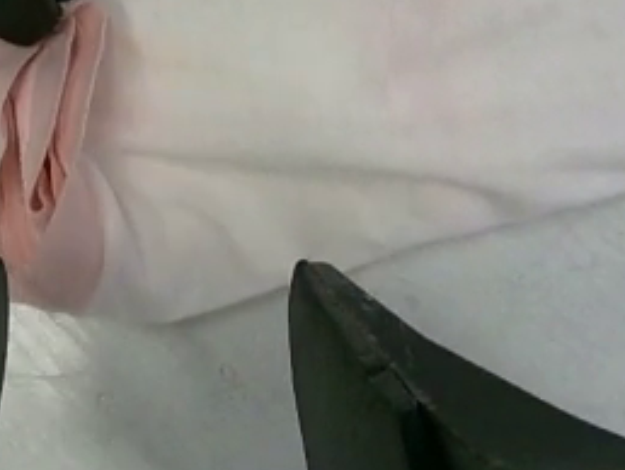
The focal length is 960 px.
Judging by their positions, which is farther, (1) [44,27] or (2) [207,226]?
(2) [207,226]

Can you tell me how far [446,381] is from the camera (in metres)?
0.097

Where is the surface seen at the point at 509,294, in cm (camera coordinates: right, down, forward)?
(3.9, 1.1, 20.2)

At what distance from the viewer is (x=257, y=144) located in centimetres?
18.9

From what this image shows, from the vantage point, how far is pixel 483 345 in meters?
0.202

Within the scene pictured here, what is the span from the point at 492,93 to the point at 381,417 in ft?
0.361

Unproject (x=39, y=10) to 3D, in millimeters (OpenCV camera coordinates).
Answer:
(-49, -41, 167)

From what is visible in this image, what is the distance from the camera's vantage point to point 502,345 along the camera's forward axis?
20.3cm

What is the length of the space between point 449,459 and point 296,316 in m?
0.068

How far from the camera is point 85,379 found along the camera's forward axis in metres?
0.200

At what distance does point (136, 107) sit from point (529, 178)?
0.077 meters

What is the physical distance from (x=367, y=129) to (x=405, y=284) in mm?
34

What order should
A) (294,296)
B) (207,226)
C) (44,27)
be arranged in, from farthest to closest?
(207,226), (44,27), (294,296)

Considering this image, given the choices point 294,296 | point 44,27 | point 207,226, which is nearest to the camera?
point 294,296

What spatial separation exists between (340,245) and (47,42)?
71 millimetres

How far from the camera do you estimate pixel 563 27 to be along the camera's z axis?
0.187 m

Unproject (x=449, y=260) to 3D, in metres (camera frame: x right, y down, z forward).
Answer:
(0.027, 0.005, 0.201)

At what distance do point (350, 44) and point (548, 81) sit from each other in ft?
0.123

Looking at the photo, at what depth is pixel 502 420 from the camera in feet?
0.286

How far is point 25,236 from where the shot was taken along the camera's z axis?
0.181 meters

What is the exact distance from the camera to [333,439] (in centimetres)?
11.5

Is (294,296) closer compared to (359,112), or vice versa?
(294,296)

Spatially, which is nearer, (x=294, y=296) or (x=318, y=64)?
(x=294, y=296)
